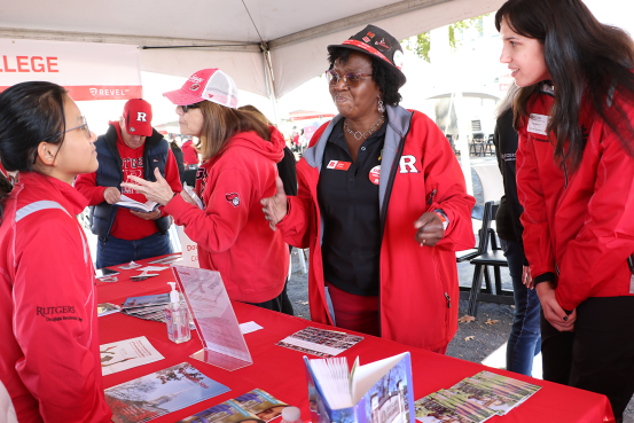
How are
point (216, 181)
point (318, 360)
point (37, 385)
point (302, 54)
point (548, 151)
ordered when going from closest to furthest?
point (318, 360) → point (37, 385) → point (548, 151) → point (216, 181) → point (302, 54)

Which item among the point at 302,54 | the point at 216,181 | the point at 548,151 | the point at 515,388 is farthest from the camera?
the point at 302,54

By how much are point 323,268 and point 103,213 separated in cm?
185

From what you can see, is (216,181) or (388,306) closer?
(388,306)

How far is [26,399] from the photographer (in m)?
1.07

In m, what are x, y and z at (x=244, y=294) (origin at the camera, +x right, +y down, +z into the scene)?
(-0.34, 0.39, 2.17)

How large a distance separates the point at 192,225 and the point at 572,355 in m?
1.47

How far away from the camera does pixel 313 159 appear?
1.83m

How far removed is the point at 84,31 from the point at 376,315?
4.14 meters

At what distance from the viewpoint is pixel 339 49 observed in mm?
1796

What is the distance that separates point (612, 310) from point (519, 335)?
42.0 inches

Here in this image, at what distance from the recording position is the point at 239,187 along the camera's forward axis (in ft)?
6.64

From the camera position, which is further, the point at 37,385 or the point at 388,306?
the point at 388,306

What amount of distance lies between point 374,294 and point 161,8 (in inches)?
149

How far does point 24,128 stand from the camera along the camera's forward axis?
3.51ft

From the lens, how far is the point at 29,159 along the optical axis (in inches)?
42.9

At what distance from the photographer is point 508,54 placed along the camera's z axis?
1.39 metres

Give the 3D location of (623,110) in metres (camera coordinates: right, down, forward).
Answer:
(0.80, -0.26, 1.22)

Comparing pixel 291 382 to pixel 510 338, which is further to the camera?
pixel 510 338

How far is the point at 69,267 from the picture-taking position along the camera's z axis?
1.01 metres

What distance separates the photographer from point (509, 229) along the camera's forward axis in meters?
2.32

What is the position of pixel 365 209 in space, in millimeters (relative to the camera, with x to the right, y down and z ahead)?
(178, -9, 1719)

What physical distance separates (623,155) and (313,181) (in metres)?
1.00
